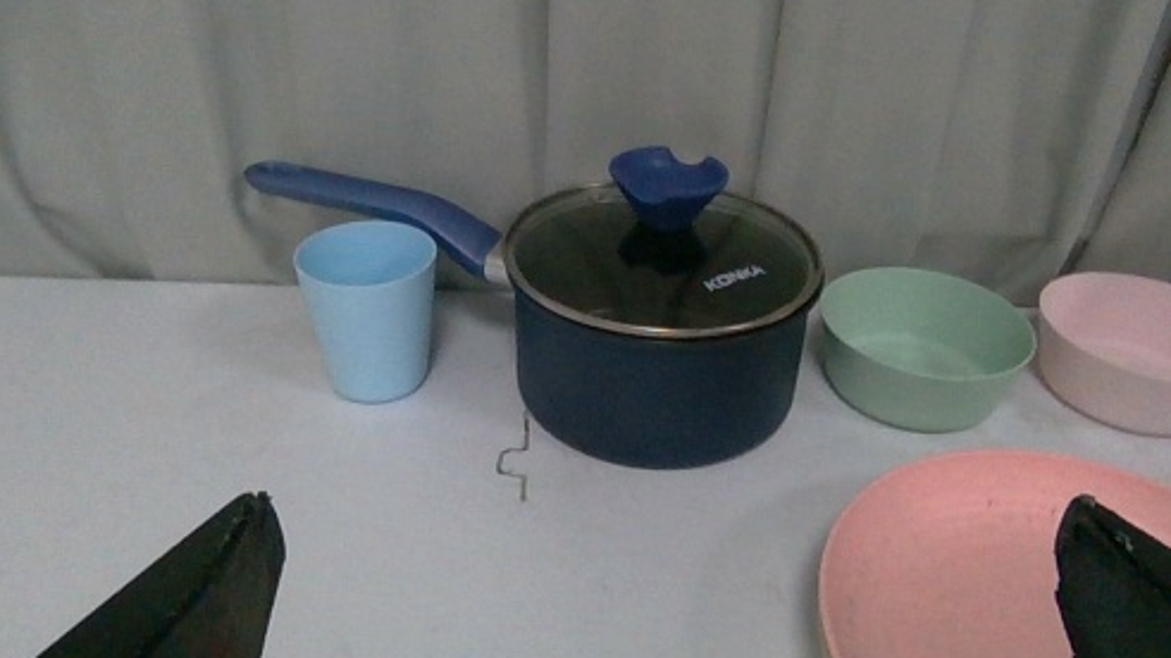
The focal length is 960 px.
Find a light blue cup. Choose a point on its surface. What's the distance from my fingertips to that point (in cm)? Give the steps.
Where the fingertips would meet: pixel (645, 502), depth ≈ 10.2 cm
Light blue cup: pixel (380, 311), depth ≈ 50.3 cm
Forward = object depth − fingertip depth = 50.3 − 10.2 = 40.1 cm
Right of the fingertips ≈ -10.5 cm
Down from the fingertips ≈ -1.7 cm
Total distance = √(forward² + right² + down²) = √(40.1² + (-10.5)² + (-1.7)²) = 41.5 cm
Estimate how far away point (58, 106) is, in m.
0.573
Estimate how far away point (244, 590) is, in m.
0.091
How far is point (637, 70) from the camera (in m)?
0.544
